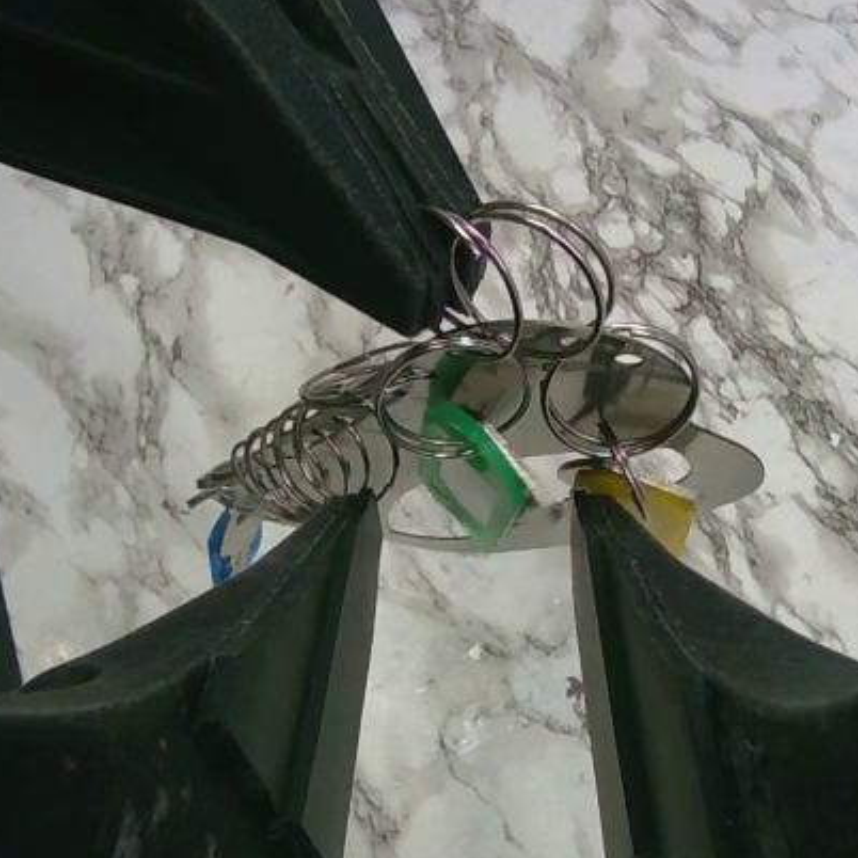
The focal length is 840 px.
To tow the green tag located at <481, 487> farther from the yellow key located at <671, 509>, which way should the robot drag it, left or right?

left

Hauling the yellow key located at <671, 509> over to the green tag located at <481, 487>, which side of the yellow key located at <671, 509> is the leading side, left or right?

left

